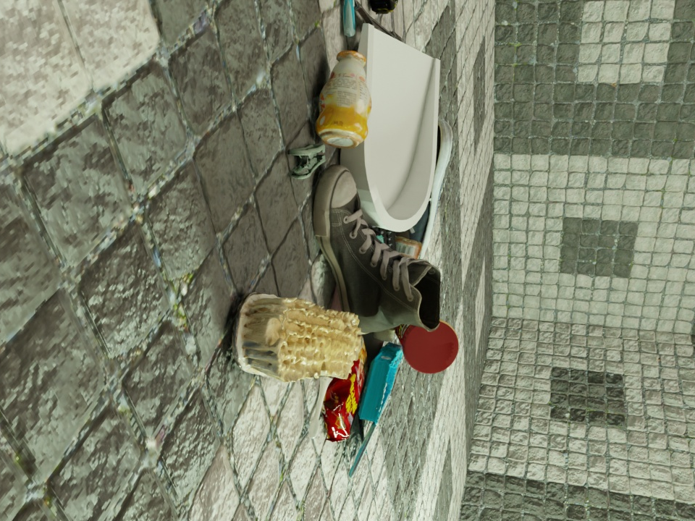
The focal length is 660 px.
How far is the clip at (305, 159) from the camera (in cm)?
73.6
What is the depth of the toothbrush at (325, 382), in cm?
85.9
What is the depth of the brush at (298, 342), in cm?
71.5
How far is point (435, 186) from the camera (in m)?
1.15
